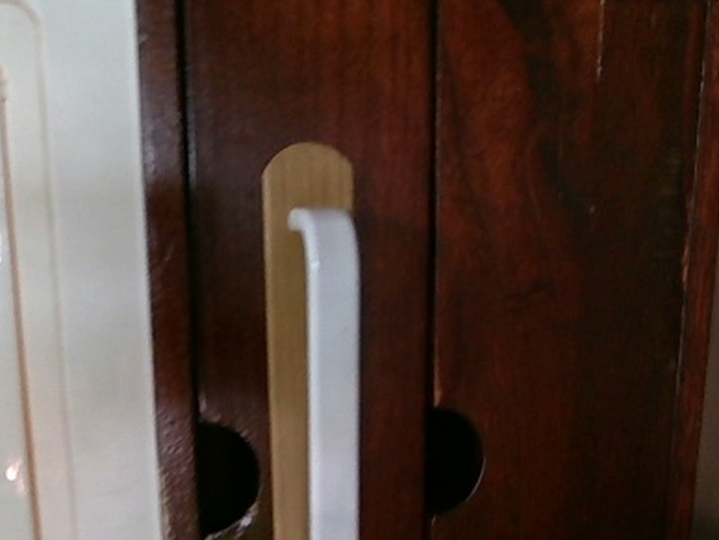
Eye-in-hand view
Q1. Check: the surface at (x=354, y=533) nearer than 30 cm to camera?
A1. yes

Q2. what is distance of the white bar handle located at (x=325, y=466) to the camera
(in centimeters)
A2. 20.8

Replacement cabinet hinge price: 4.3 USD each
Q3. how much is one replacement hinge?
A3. One replacement hinge is 4.3 USD.

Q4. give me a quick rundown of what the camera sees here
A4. It's a close, slightly blurry view of dark reddish-brown wood panels with two dark rounded cutouts near the bottom. A white bar in front of a pale tan strip with a rounded top stands in the middle. A glossy off-white panel fills the left edge.

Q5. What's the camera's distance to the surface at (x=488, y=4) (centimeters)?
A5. 23.5

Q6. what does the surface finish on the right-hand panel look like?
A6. It has a streaky, wood-grain look with darker patches running through it.

